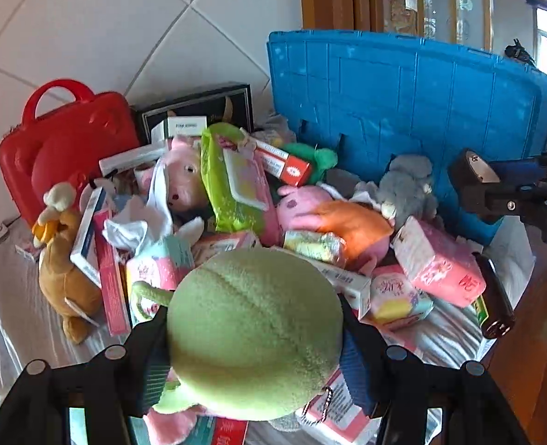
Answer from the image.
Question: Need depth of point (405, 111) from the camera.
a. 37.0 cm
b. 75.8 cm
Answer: a.

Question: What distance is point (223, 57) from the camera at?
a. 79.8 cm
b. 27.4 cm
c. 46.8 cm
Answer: a.

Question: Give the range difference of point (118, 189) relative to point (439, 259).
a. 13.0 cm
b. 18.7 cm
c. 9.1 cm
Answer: b.

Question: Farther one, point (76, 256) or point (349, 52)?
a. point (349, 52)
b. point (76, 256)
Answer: a.

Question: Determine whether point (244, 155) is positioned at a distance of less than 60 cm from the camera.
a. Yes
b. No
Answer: a.

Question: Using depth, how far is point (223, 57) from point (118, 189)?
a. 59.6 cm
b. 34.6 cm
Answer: a.

